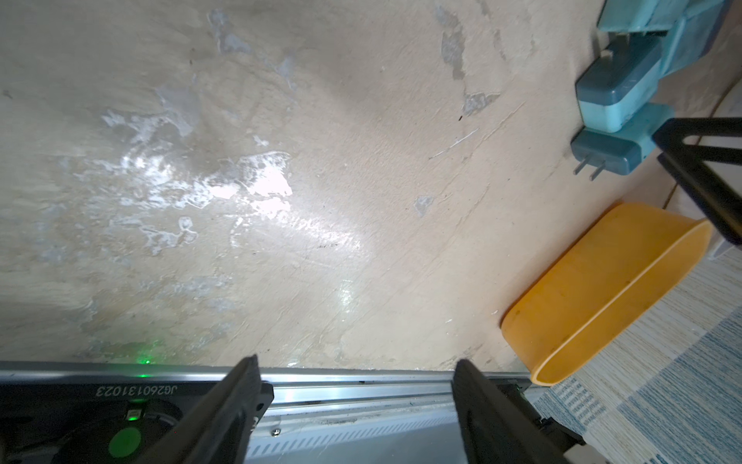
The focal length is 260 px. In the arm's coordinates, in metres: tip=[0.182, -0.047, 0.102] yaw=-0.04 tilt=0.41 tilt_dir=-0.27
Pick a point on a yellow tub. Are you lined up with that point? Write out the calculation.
Yellow tub: at (645, 245)
Spot straight below the gripper: (307, 236)
Error right in the image ≈ 0.338 m
Error up in the image ≈ -0.069 m
Image right, in the arm's axes = (cos(yaw), sin(yaw)) = (cos(-0.04), sin(-0.04)) = (0.999, -0.040)
Image up, in the arm's axes = (-sin(yaw), cos(yaw)) = (0.040, 0.999)
Move = error right × image right + error up × image up = 0.338 × (0.999, -0.040) + (-0.069) × (0.040, 0.999) = (0.335, -0.082) m
Goal = tip + move = (0.182, -0.047) + (0.335, -0.082) = (0.517, -0.129) m
Distance to move = √(0.335² + (-0.082)²) = 0.345 m
Lined up (within 0.02 m)? 0.345 ≥ 0.02, so no
